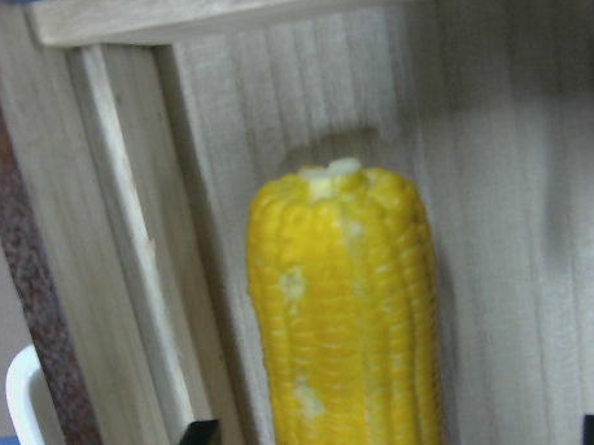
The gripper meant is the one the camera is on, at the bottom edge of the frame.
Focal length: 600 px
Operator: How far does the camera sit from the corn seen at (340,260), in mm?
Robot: approx. 142 millimetres
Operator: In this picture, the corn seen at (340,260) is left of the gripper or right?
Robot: left
